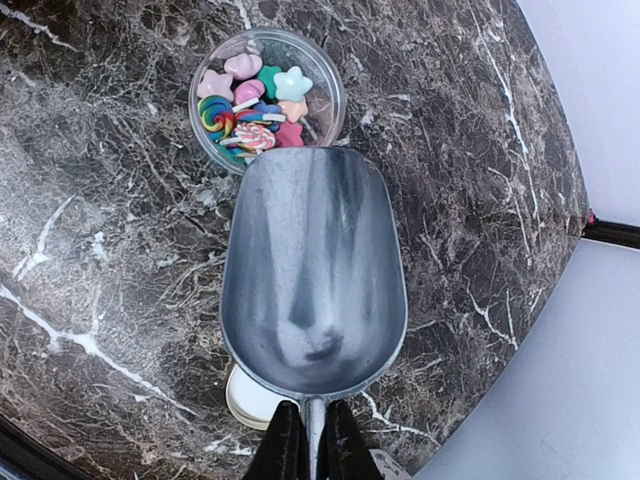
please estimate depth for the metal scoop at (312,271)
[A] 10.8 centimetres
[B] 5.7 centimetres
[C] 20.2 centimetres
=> [A] 10.8 centimetres
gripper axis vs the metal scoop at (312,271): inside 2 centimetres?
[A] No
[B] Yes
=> [A] No
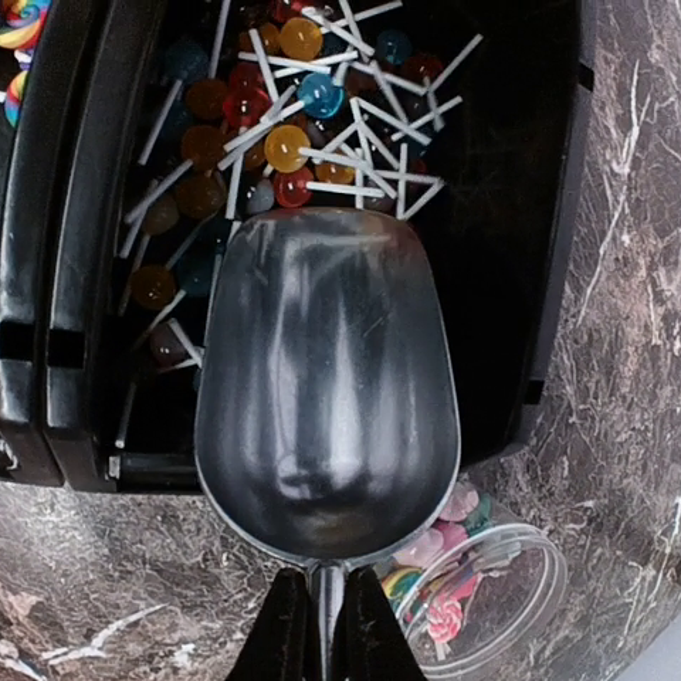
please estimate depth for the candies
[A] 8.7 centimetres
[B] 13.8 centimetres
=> [B] 13.8 centimetres
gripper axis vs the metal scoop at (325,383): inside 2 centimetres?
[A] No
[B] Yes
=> [A] No
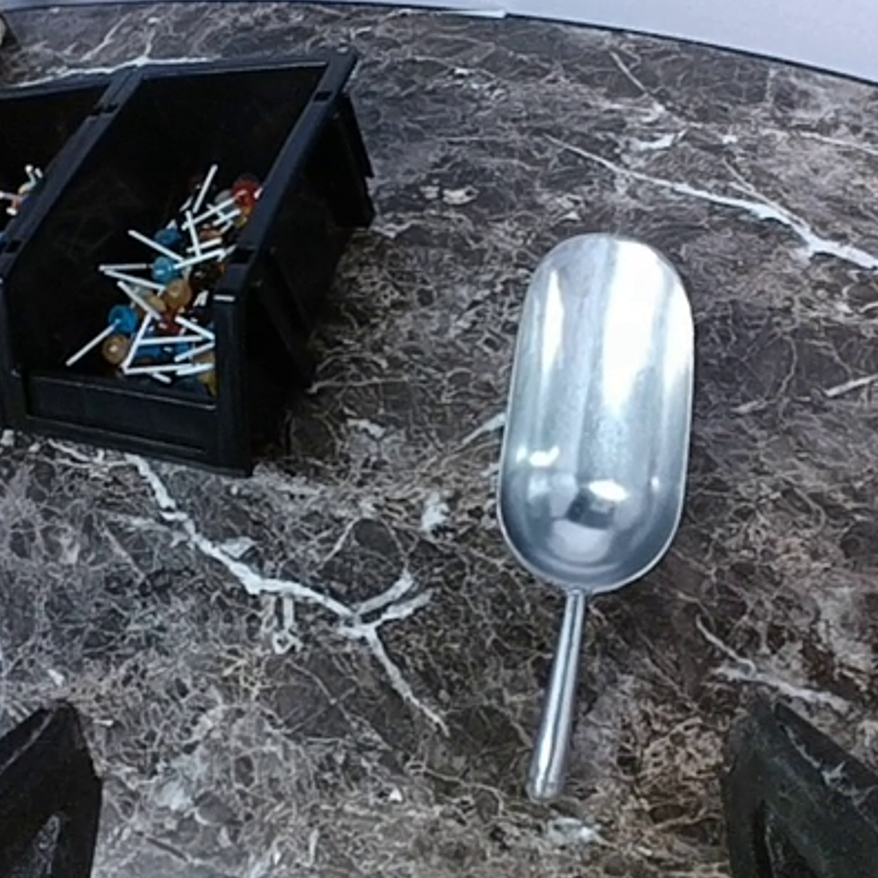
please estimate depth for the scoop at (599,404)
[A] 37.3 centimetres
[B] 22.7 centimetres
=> [B] 22.7 centimetres
